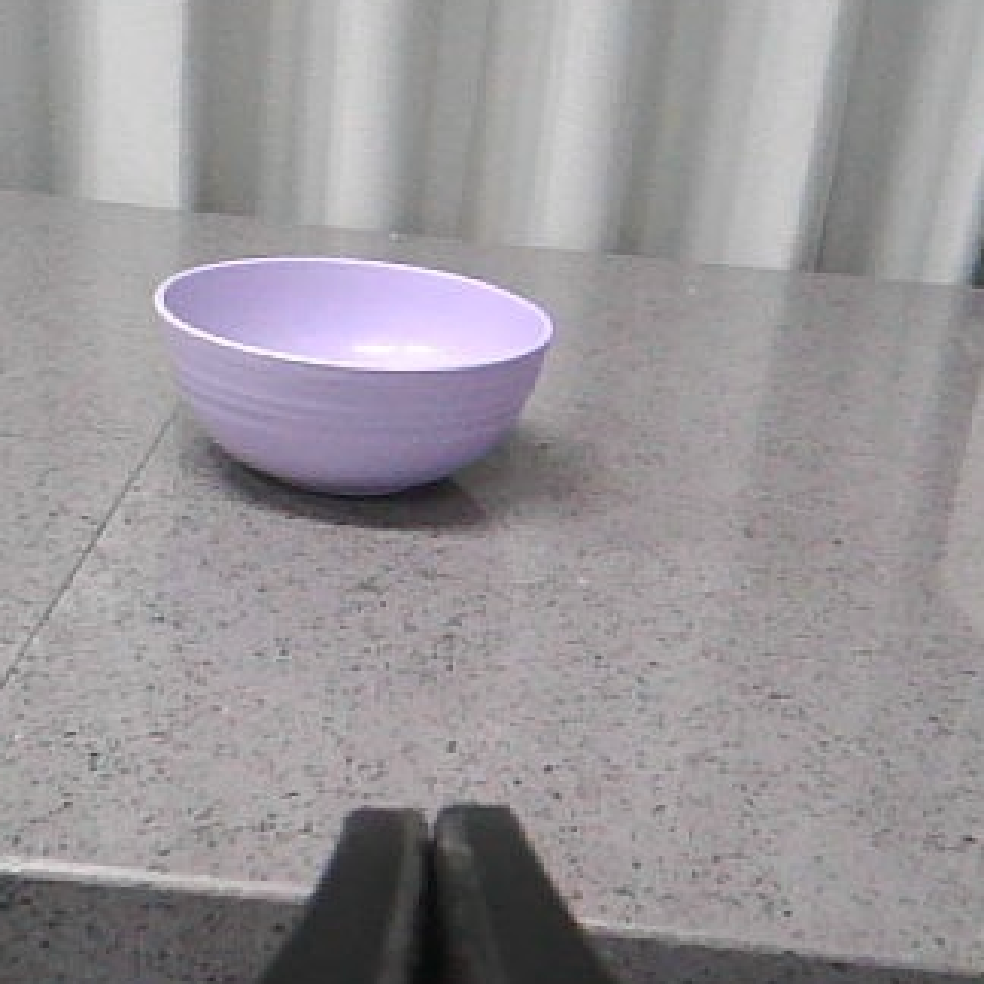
The side offset from the fingertips to the lavender bowl works out to 2.1 centimetres left.
The axial distance from the jaws to the lavender bowl is 34.0 centimetres.
